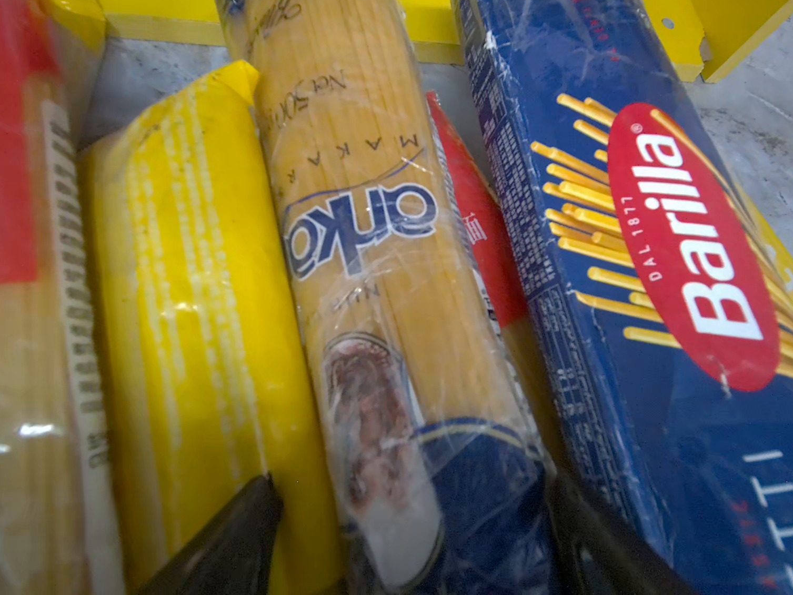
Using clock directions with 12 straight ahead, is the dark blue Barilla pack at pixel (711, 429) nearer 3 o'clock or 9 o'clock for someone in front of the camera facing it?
9 o'clock
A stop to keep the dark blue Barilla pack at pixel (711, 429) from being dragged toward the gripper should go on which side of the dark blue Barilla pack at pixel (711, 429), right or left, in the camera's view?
left
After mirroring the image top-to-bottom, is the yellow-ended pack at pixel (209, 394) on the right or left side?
left
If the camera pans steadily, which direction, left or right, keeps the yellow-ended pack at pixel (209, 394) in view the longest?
left
